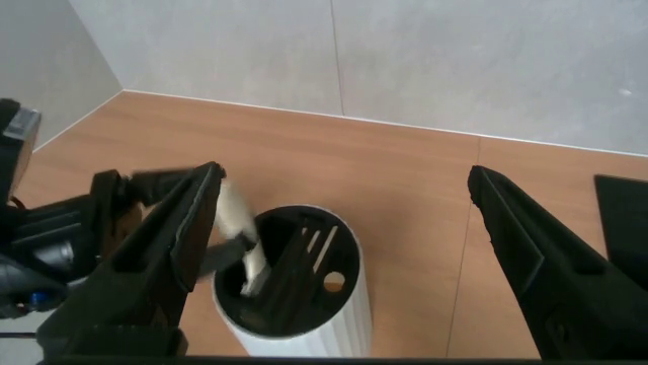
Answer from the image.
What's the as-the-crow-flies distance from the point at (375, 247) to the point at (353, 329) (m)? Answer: The direct distance between the point at (375, 247) and the point at (353, 329) works out to 0.233 metres.
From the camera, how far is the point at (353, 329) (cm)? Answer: Seen from the camera, the point at (353, 329) lies at a depth of 34.5 centimetres.
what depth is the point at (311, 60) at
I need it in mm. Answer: The point at (311, 60) is at a depth of 718 millimetres.
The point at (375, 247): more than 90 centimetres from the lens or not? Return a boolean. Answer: False
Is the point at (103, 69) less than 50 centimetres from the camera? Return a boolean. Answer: False
